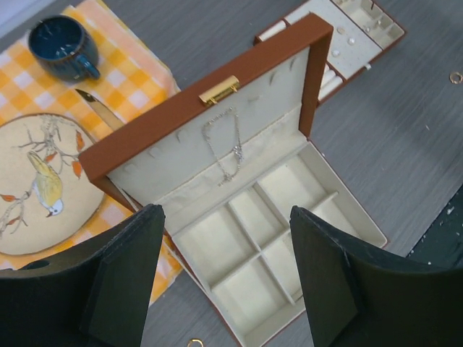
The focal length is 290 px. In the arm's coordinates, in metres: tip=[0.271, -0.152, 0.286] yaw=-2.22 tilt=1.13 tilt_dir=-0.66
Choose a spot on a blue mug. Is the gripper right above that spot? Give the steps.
Blue mug: pixel (58, 32)
Going straight down, the gripper lands at: (222, 234)
Gap right in the picture ≈ -0.249 m
Gap up in the picture ≈ 0.297 m
Picture right, in the arm's axes = (cos(yaw), sin(yaw)) = (cos(-2.22), sin(-2.22)) = (-0.605, -0.797)
Picture up, in the arm's axes = (-sin(yaw), cos(yaw)) = (0.797, -0.605)
Move = gap right * picture right + gap up * picture up = -0.249 * (-0.605, -0.797) + 0.297 * (0.797, -0.605) = (0.387, 0.019) m
Target = tip + move = (0.271, -0.152) + (0.387, 0.019) = (0.658, -0.133) m
Length of the move = sqrt(0.387^2 + 0.019^2) = 0.387 m
Lined up (within 0.02 m)? 0.387 >= 0.02, so no
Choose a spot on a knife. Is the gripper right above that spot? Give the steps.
Knife: pixel (105, 113)
Going straight down, the gripper lands at: (222, 234)
Gap right in the picture ≈ -0.182 m
Gap up in the picture ≈ 0.184 m
Picture right, in the arm's axes = (cos(yaw), sin(yaw)) = (cos(-2.22), sin(-2.22)) = (-0.605, -0.797)
Picture up, in the arm's axes = (-sin(yaw), cos(yaw)) = (0.797, -0.605)
Move = gap right * picture right + gap up * picture up = -0.182 * (-0.605, -0.797) + 0.184 * (0.797, -0.605) = (0.257, 0.034) m
Target = tip + move = (0.271, -0.152) + (0.257, 0.034) = (0.528, -0.118) m
Length of the move = sqrt(0.257^2 + 0.034^2) = 0.259 m
Lined up (within 0.02 m)? 0.259 >= 0.02, so no
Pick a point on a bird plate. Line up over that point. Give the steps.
Bird plate: pixel (48, 199)
Going straight down, the gripper lands at: (222, 234)
Gap right in the picture ≈ -0.247 m
Gap up in the picture ≈ 0.049 m
Picture right, in the arm's axes = (cos(yaw), sin(yaw)) = (cos(-2.22), sin(-2.22)) = (-0.605, -0.797)
Picture up, in the arm's axes = (-sin(yaw), cos(yaw)) = (0.797, -0.605)
Move = gap right * picture right + gap up * picture up = -0.247 * (-0.605, -0.797) + 0.049 * (0.797, -0.605) = (0.188, 0.167) m
Target = tip + move = (0.271, -0.152) + (0.188, 0.167) = (0.459, 0.015) m
Length of the move = sqrt(0.188^2 + 0.167^2) = 0.251 m
Lined up to begin with (within 0.02 m)? 0.251 >= 0.02, so no
